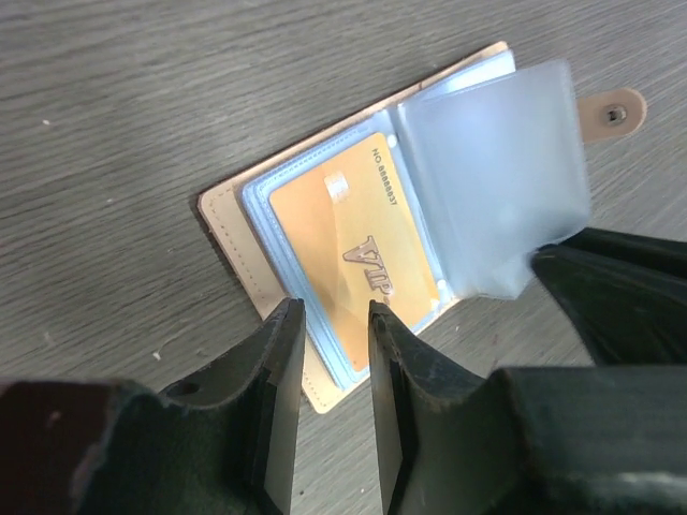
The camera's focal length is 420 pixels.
**Is the limp tan folding card holder @ [602, 109] located up or down from the yellow card, as seen in the picture?**
Up.

**Moving the yellow card horizontally to reach the limp tan folding card holder @ [602, 109]: right or left?**
Right.

